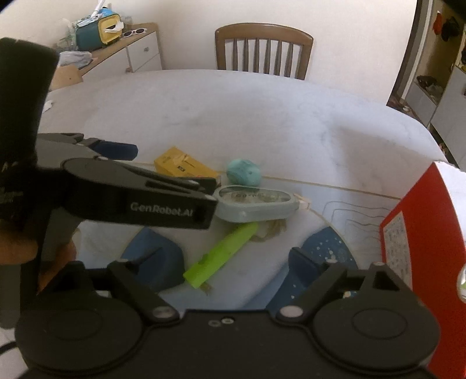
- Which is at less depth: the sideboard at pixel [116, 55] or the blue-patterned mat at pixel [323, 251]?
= blue-patterned mat
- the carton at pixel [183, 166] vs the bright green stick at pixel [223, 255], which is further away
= carton
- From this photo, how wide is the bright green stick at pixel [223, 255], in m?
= 0.017
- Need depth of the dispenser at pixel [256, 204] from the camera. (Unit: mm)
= 199
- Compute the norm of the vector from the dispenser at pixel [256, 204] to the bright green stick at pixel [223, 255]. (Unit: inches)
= 2.2
